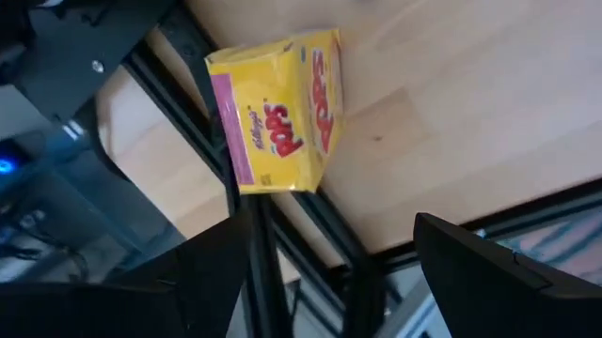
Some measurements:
From the camera's perspective, if the gripper moves sideways to knock the black frame rail at (185, 117) aside, is the gripper side farthest from the black frame rail at (185, 117) its left or right? Answer: right
Drag the black frame rail at (185, 117) horizontally toward the nearest side edge of the frame. Which of its sides is at the front, right or left? Answer: left
